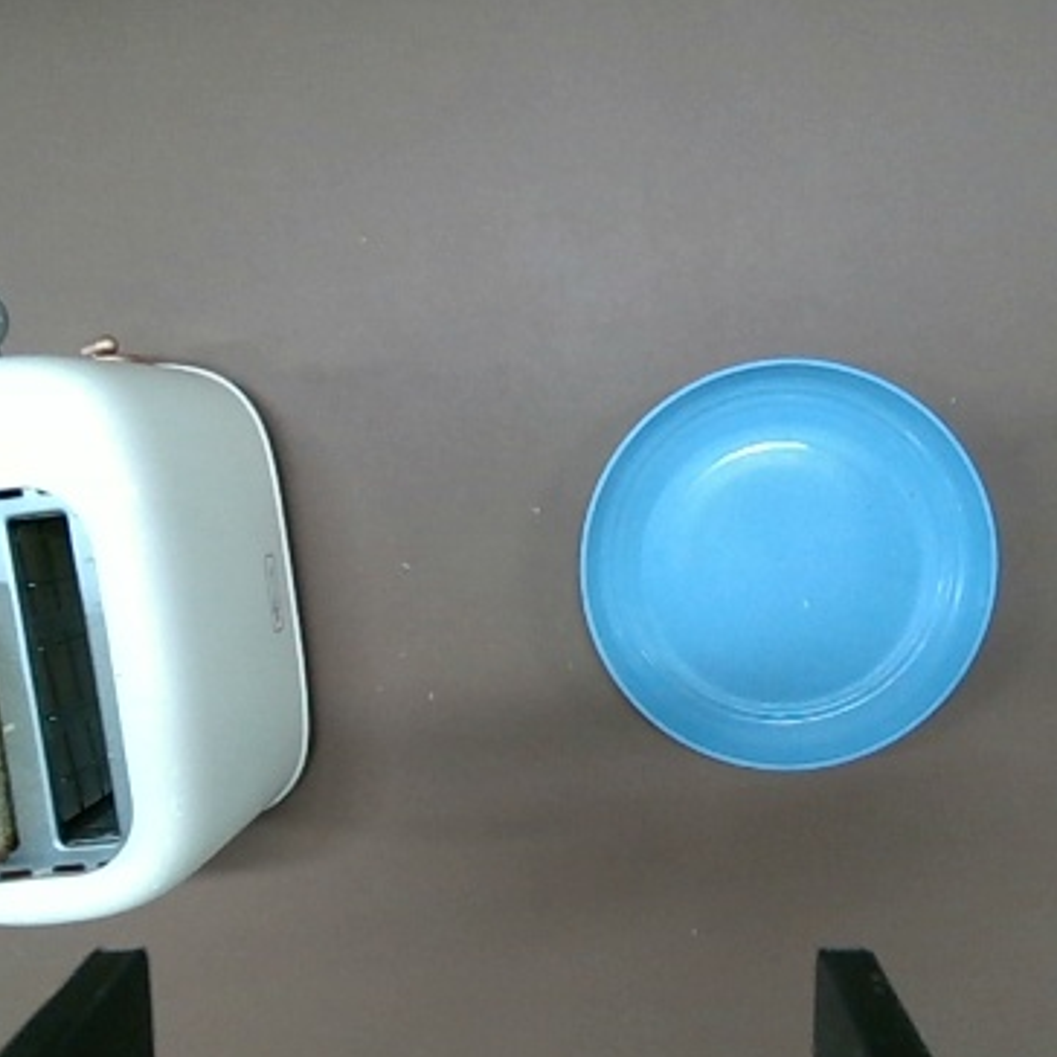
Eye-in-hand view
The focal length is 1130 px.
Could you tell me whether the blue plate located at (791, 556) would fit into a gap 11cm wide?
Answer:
no
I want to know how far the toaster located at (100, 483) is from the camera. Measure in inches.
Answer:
~16.4in
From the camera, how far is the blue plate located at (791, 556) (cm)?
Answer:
~55.2cm
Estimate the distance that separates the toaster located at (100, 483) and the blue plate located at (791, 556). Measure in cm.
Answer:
~31.6cm
